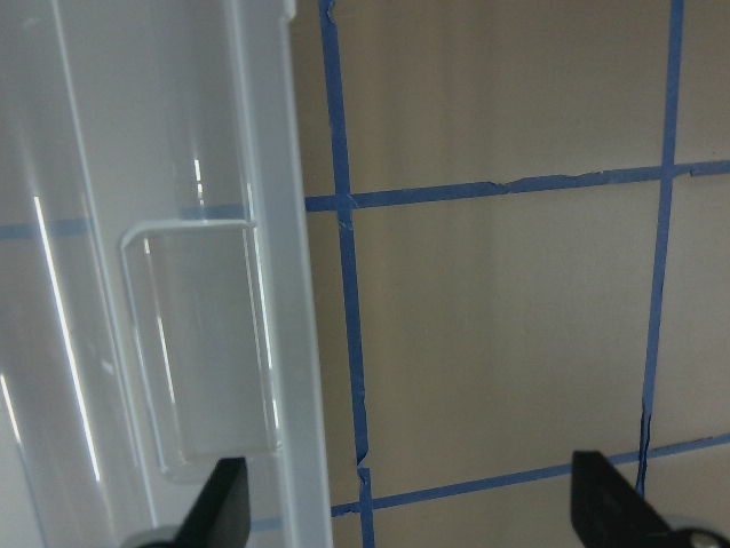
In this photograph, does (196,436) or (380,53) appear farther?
(196,436)

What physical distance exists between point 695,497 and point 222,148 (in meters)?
0.497

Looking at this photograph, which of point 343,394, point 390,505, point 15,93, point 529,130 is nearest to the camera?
point 15,93

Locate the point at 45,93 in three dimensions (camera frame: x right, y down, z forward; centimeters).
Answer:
(-18.3, -10.4, 30.5)

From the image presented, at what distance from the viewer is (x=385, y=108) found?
0.339m

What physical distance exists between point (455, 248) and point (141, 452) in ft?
0.861

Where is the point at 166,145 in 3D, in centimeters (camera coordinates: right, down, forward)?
(-12.0, -7.8, 32.3)

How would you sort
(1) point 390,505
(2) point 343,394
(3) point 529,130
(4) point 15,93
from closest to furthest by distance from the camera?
(4) point 15,93
(3) point 529,130
(2) point 343,394
(1) point 390,505

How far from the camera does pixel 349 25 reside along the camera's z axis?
1.059 feet

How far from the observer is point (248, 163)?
1.096 ft

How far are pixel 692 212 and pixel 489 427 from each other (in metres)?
0.224

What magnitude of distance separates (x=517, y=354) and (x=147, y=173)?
0.945 feet

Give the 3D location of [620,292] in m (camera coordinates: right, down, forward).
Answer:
(0.195, 0.014, 0.404)

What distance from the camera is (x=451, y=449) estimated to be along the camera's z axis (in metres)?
0.416

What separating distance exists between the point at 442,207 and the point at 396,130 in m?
0.060

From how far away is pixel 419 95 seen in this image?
34.1cm

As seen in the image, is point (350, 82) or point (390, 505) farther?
point (390, 505)

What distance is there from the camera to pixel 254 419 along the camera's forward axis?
0.381 m

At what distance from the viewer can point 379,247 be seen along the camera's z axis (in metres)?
0.363

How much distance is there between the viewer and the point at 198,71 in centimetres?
31.5

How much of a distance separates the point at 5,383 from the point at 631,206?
0.446 metres

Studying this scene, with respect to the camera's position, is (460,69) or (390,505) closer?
(460,69)

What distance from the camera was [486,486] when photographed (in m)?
0.432
